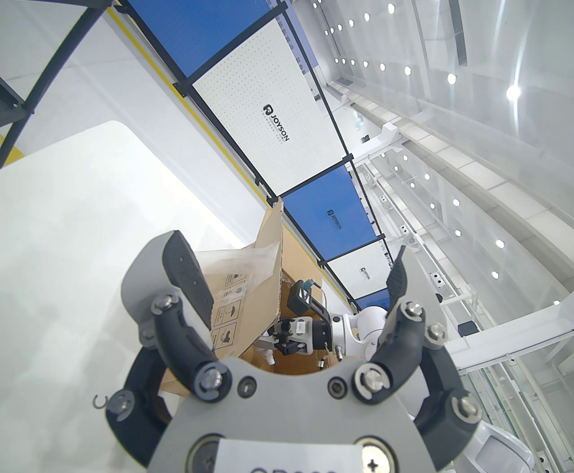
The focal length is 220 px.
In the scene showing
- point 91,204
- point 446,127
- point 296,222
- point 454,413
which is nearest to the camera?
point 454,413

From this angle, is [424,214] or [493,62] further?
[424,214]

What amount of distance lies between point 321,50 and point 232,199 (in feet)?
26.078

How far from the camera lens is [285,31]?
5.828ft

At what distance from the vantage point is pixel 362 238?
3.270 m

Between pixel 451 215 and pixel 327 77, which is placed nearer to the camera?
pixel 451 215

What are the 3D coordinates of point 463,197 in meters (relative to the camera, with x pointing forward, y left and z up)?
(5.256, -4.314, 1.008)

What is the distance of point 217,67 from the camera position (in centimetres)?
192.5

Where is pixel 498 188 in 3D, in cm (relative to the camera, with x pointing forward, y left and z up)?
(439.2, -447.9, 106.2)

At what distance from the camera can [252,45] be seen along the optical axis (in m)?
1.821

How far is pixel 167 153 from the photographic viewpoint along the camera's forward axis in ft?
4.902

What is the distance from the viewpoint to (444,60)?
13.892ft

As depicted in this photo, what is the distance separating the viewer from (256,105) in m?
2.135

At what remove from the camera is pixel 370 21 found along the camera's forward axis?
5526mm

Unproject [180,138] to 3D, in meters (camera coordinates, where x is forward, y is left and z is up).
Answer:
(1.708, 0.915, 0.810)

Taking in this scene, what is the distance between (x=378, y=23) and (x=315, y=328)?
7994mm

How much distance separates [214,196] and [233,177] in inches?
20.38

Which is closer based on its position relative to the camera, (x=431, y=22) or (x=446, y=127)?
(x=431, y=22)

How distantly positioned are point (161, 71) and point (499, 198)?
6116 millimetres

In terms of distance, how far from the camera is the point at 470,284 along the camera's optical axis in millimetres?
5592

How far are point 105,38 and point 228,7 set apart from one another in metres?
0.988

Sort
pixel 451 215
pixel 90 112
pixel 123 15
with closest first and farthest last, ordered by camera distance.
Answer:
pixel 90 112 → pixel 123 15 → pixel 451 215

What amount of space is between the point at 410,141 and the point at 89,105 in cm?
749.7
